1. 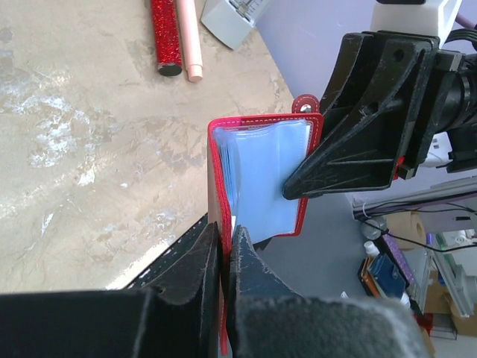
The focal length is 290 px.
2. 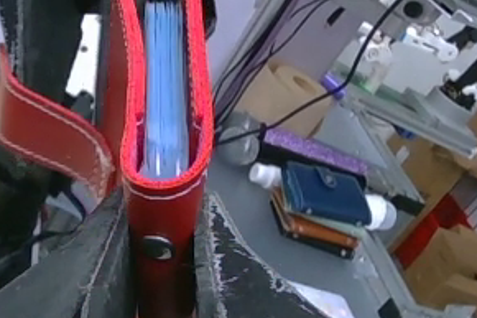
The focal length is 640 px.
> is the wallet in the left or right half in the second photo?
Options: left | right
right
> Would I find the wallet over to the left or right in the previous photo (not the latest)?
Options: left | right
right
